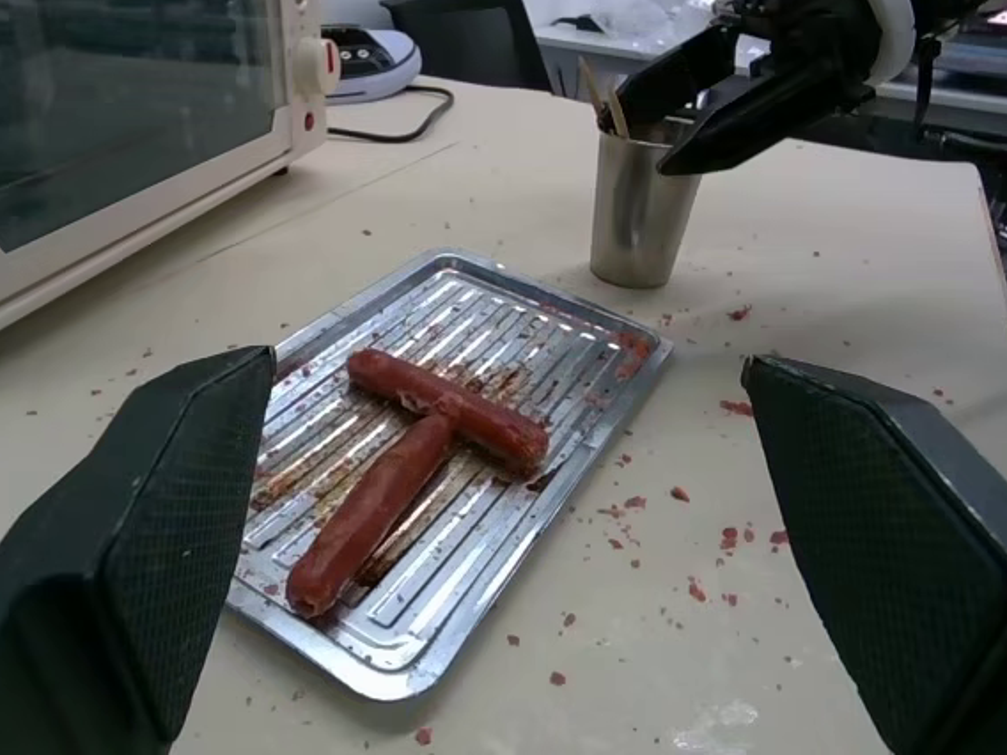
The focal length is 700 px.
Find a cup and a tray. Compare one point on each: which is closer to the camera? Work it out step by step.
Cup: pixel (642, 210), depth ≈ 36.6 cm
Tray: pixel (555, 357), depth ≈ 32.2 cm
Depths: 32.2 < 36.6
Closer to the camera: tray
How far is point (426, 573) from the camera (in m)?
0.215
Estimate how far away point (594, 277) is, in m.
0.400
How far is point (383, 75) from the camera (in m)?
0.742
